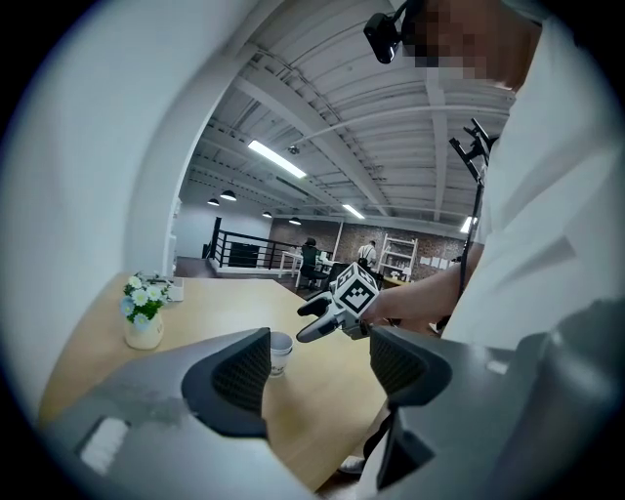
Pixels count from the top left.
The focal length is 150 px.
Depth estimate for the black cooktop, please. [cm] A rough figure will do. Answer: black cooktop not visible
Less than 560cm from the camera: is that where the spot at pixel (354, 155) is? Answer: yes
